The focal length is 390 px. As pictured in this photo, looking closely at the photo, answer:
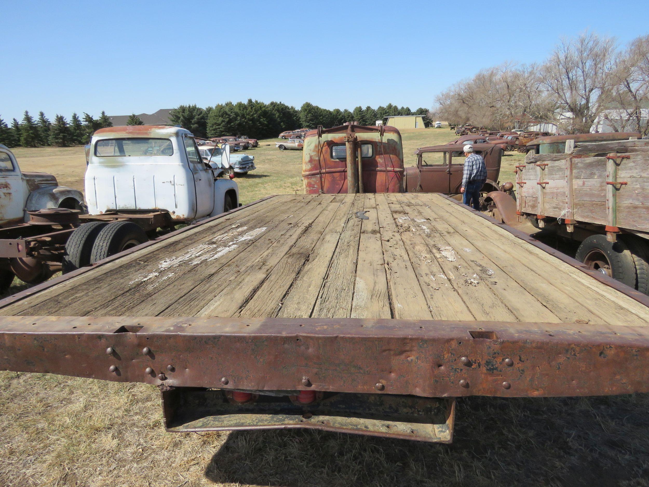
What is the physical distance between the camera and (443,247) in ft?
8.61

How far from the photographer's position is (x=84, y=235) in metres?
4.11

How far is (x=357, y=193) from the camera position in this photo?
6.10 m

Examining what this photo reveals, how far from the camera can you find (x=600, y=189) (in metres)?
3.85

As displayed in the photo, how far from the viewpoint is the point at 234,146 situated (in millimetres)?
36062

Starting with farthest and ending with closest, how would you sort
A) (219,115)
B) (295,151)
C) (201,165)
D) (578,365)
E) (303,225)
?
(219,115), (295,151), (201,165), (303,225), (578,365)

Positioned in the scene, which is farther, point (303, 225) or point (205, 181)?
point (205, 181)

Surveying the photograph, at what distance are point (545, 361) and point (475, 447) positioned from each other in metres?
1.36

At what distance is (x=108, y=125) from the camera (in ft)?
169

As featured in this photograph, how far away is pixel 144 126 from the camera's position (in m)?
6.59

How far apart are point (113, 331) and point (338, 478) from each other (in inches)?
58.7

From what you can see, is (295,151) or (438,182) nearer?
(438,182)

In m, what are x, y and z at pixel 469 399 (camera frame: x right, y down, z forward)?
(1.10, 1.18, 2.97)

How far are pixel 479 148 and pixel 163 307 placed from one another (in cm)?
1164

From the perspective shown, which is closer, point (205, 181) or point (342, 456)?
point (342, 456)

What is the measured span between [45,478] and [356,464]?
1.81 m

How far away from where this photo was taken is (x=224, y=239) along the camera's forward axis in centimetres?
305

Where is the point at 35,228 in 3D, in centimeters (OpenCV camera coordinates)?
(-398, -21, 541)

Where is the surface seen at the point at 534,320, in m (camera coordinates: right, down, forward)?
(0.82, 0.30, 1.53)

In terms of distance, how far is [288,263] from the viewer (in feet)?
7.72

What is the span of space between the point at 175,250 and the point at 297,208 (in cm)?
200

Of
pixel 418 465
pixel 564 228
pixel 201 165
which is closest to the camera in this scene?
pixel 418 465

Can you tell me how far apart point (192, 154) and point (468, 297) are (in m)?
6.19
